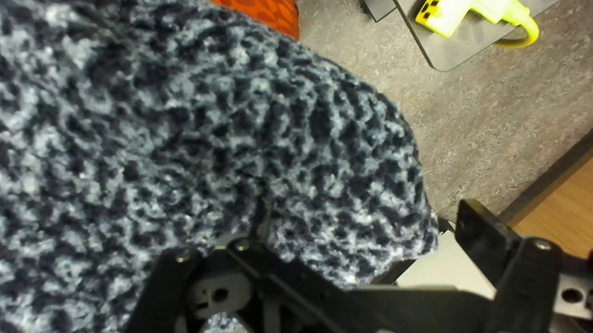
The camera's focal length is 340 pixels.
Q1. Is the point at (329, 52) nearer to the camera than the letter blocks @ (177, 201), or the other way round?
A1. No letter blocks in view, so I can't say.

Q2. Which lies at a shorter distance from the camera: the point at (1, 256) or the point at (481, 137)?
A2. That would be the point at (1, 256).

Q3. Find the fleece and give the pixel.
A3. (209, 116)

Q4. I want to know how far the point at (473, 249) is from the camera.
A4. It's about 0.143 m away.

